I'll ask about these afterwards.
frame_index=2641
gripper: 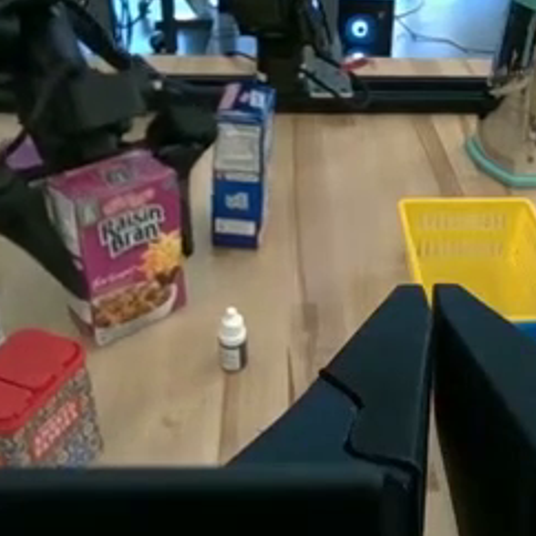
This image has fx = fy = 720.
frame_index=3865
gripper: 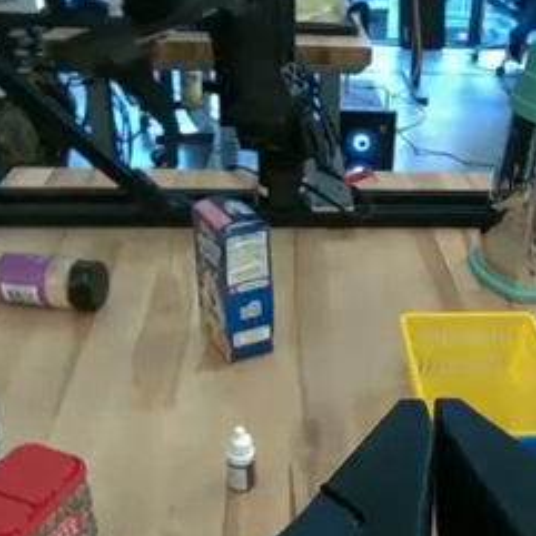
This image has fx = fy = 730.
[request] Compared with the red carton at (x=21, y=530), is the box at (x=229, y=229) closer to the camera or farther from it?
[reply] Farther.
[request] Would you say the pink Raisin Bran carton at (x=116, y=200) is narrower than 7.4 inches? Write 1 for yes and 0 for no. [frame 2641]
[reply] 1
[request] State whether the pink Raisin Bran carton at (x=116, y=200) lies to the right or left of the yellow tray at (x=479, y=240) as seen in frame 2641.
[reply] Left.
